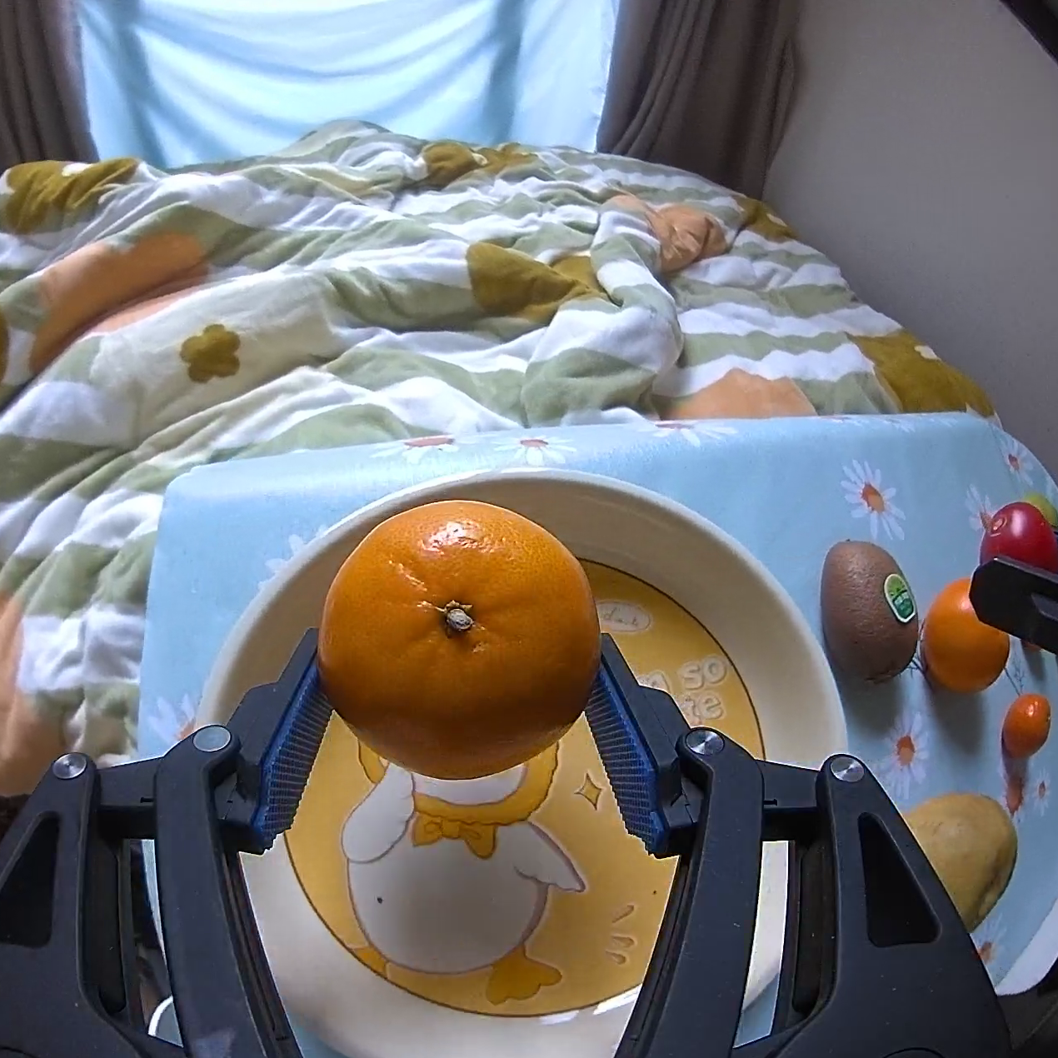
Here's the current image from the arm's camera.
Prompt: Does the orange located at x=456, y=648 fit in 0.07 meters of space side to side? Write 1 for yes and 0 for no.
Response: 1

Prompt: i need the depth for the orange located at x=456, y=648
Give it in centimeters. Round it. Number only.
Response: 8

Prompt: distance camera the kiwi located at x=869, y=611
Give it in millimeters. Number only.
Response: 152

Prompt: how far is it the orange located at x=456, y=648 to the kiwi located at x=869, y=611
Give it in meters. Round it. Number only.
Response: 0.18

